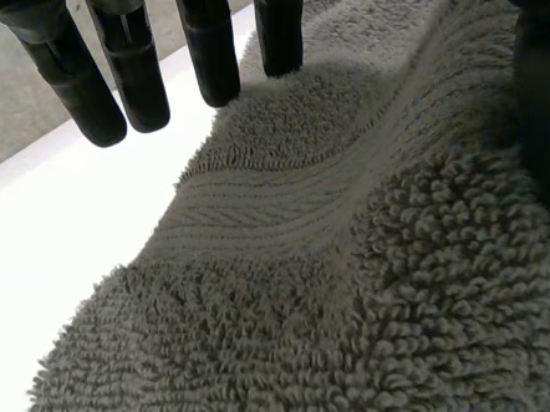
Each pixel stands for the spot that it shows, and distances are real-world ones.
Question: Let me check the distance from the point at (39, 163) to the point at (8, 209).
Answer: 101 millimetres

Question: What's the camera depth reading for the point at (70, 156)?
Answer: 462 millimetres

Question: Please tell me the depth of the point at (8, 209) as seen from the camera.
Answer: 415 millimetres

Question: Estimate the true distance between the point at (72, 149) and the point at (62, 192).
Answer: 111 millimetres

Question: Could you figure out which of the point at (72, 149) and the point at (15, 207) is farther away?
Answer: The point at (72, 149)

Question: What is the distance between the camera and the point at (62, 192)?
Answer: 380 millimetres

